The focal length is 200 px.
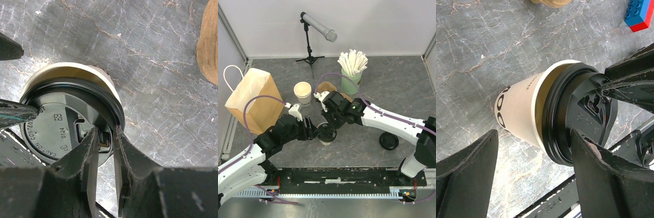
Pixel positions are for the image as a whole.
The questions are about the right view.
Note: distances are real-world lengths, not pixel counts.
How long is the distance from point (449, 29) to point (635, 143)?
0.407 m

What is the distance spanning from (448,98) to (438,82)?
0.020 metres

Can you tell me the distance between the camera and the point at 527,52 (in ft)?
0.882

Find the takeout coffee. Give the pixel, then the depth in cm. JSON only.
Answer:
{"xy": [522, 116], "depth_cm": 16.2}

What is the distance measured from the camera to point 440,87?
0.206 m

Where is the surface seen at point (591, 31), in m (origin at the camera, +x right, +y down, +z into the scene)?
(0.081, -0.135, 0.345)

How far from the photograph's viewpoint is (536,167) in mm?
282

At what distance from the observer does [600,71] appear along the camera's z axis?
1.184 ft

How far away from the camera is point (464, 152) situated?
0.096 m

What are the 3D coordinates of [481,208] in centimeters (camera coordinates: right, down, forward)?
(-3.3, 5.1, 9.8)

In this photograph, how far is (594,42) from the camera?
1.149 ft

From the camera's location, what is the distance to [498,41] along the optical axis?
24.4cm

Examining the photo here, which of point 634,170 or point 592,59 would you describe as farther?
point 592,59

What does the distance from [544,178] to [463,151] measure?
0.698ft

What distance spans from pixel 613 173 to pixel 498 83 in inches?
7.93

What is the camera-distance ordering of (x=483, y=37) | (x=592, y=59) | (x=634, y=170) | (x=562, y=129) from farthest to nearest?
(x=592, y=59), (x=483, y=37), (x=562, y=129), (x=634, y=170)

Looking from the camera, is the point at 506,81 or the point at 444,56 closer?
the point at 444,56

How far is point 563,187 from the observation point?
314 mm
